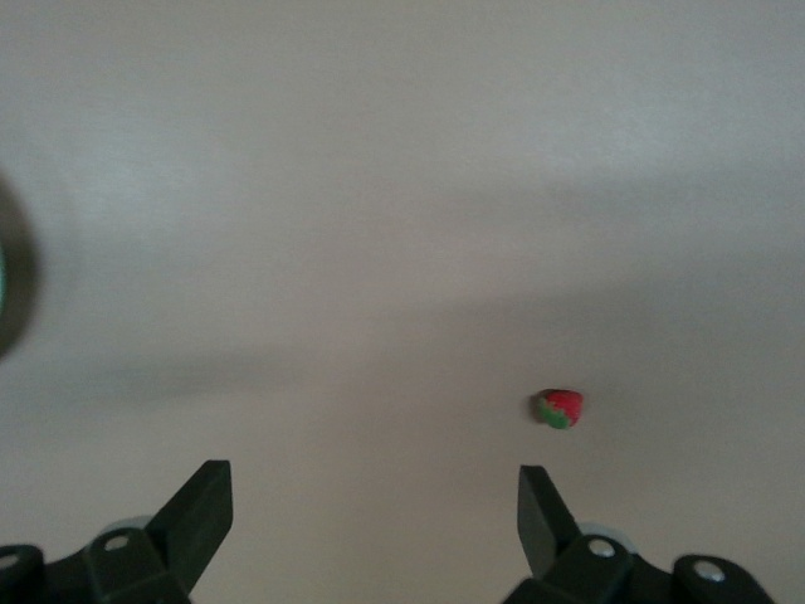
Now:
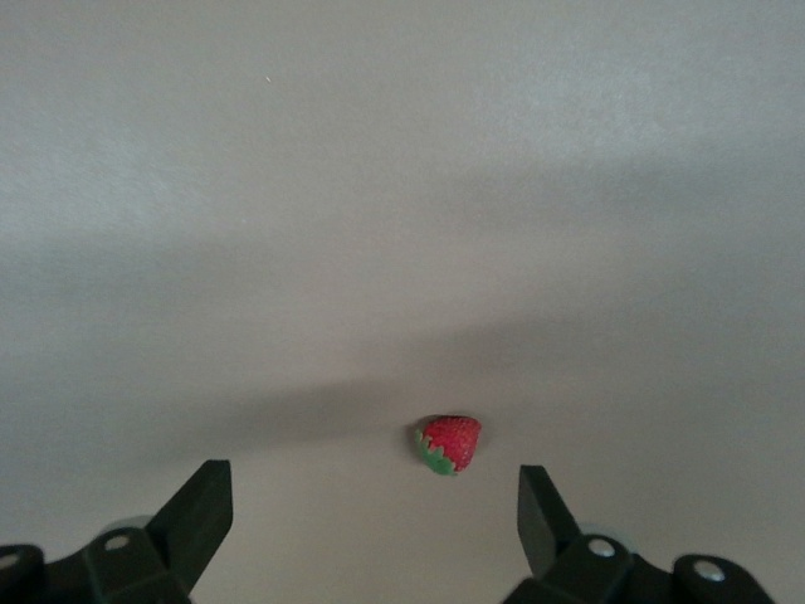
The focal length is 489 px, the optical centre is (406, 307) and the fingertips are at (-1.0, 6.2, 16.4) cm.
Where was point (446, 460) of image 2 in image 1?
[565, 417]
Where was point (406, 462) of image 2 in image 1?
[528, 421]
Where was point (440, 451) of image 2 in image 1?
[562, 411]
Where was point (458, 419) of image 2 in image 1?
[566, 392]
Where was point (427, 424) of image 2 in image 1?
[546, 394]
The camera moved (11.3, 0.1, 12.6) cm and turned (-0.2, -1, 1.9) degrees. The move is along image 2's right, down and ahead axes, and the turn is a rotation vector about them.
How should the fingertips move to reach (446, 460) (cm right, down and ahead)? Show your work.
In image 1: (565, 417)
Lens distortion: small
With the camera's turn undone = (565, 417) rotated by (0.2, 1, -1.9) degrees = (578, 410)
Shift in x = 578 - 446 = 132 px
Pixels from centre = 578 - 406 = 172 px
Depth = (focal length * move right - pixels from centre * move ahead) / shift = (489 * 11.3 - 172 * 12.6) / 132 = (5525.7 - 2167.2) / 132 = 3358.5 / 132 = 25.4 cm
Right of the camera = (x - centre x) * depth / focal length = (446 - 406) * 25.4 / 489 = 2.1 cm
Down from the camera = (y - centre y) * depth / focal length = (460 - 307) * 25.4 / 489 = 7.9 cm
From the fingertips = (right, down, depth) - fingertips = (2.1, 7.9, 25.4) - (-1.0, 6.2, 16.4) = (3.1, 1.7, 9.0) cm
Between the fingers? no
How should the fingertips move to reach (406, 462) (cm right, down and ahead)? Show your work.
In image 1: (528, 421)
Lens distortion: small
With the camera's turn undone = (528, 421) rotated by (0.2, 1, -1.9) degrees = (541, 415)
Shift in x = 541 - 406 = 135 px
Pixels from centre = 541 - 406 = 135 px
Depth = (focal length * move right - pixels from centre * move ahead) / shift = (489 * 11.3 - 135 * 12.6) / 135 = (5525.7 - 1701) / 135 = 3824.7 / 135 = 28.3 cm
Right of the camera = (x - centre x) * depth / focal length = (406 - 406) * 28.3 / 489 = 0.0 cm
Down from the camera = (y - centre y) * depth / focal length = (462 - 307) * 28.3 / 489 = 9.0 cm
From the fingertips = (right, down, depth) - fingertips = (0.0, 9.0, 28.3) - (-1.0, 6.2, 16.4) = (1.0, 2.8, 11.9) cm
Between the fingers? no
